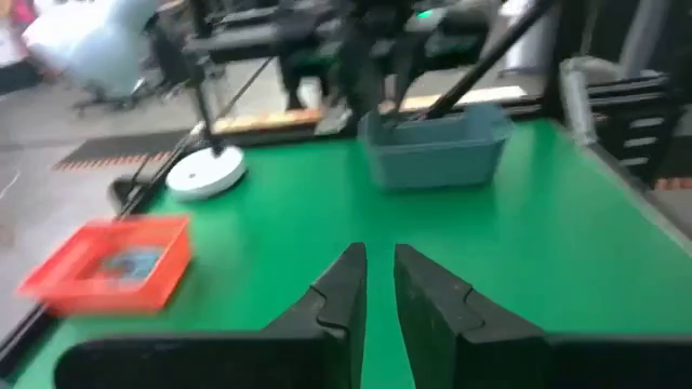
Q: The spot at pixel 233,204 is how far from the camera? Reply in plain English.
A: I'd say 0.554 m.
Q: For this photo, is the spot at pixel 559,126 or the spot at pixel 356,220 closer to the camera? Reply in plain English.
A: Looks like the spot at pixel 356,220.
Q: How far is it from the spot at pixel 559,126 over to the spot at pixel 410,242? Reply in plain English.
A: I'd say 0.404 m.
